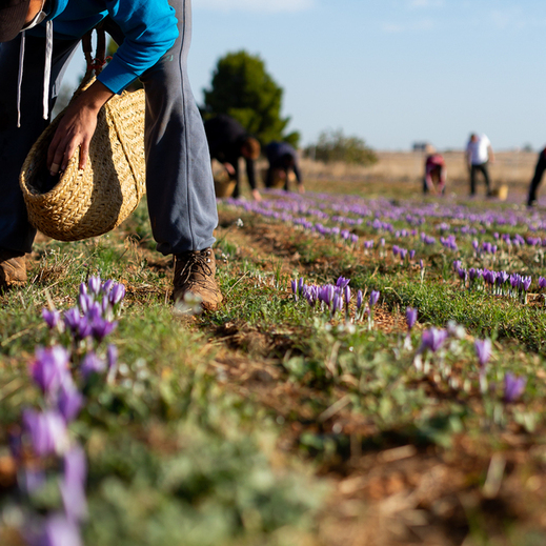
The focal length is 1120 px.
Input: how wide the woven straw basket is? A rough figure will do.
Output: 1 ft
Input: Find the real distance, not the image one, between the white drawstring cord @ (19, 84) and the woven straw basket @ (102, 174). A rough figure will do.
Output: 1 ft
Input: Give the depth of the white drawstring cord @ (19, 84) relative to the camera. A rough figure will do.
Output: 9 ft
